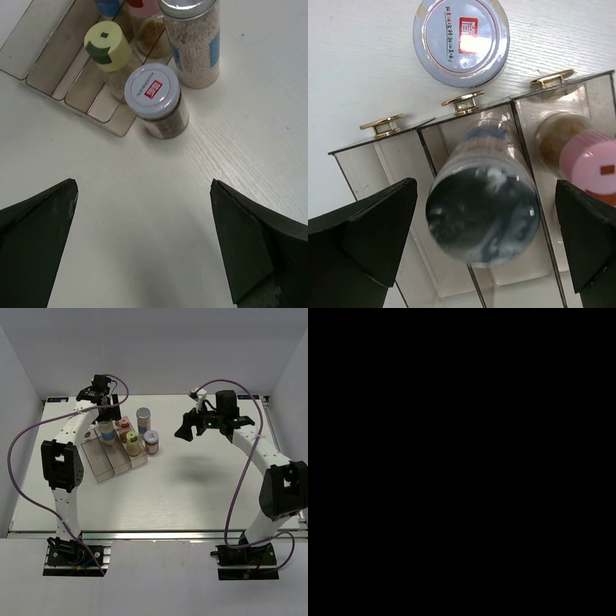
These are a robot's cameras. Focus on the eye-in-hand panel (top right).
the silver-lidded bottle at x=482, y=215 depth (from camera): 12.3 centimetres.
